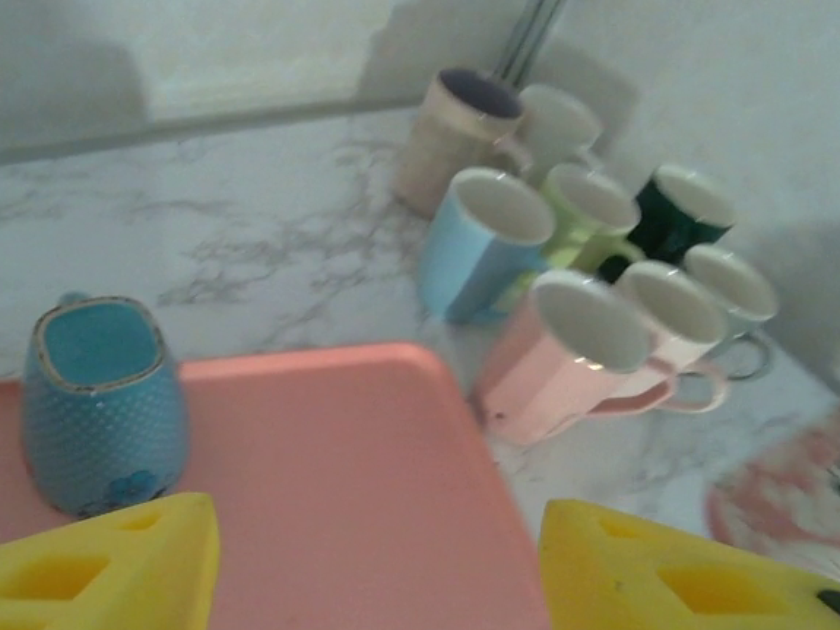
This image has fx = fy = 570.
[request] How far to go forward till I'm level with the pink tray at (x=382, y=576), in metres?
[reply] 0.152 m
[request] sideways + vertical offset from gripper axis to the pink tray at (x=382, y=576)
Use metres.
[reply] 0.000 m right, 0.202 m down
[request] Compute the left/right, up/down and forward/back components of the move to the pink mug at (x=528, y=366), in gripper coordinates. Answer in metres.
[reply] 0.089 m right, 0.111 m down, 0.235 m forward
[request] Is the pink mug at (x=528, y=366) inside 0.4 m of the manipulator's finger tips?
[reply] yes
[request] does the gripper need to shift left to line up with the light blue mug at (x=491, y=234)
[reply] no
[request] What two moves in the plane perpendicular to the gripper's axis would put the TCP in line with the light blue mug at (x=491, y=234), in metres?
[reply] 0.073 m right, 0.053 m down
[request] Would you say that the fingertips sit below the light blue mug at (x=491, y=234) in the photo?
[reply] yes
